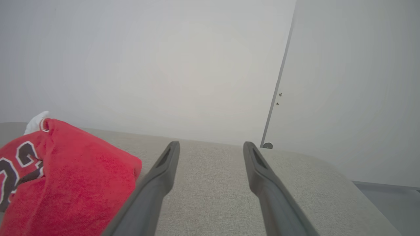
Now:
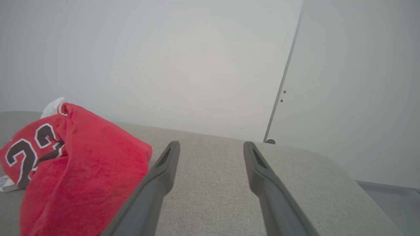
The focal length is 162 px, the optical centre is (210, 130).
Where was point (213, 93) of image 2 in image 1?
[208, 99]
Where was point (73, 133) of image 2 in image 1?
[52, 153]
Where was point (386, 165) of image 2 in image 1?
[384, 165]
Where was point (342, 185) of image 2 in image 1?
[342, 191]
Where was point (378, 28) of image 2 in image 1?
[371, 29]
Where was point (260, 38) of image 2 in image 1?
[253, 42]
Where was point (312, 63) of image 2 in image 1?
[307, 65]
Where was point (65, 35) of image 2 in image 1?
[54, 44]
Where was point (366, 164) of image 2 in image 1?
[364, 165]
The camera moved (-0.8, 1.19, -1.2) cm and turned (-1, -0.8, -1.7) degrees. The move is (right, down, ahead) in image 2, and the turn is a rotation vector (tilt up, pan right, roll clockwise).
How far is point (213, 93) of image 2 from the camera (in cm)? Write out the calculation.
Same point in image 1: (208, 99)
Lens distortion: small
With the camera's turn undone = (208, 99) rotated by (1, 0.8, 1.7) degrees = (211, 96)
Shift in y = 96 - 93 = 3 px, too small to triangulate
Depth: about 60.8 cm
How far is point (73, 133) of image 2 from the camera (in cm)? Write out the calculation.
Same point in image 1: (52, 153)
Lens distortion: too large to triangulate
Depth: about 16.7 cm
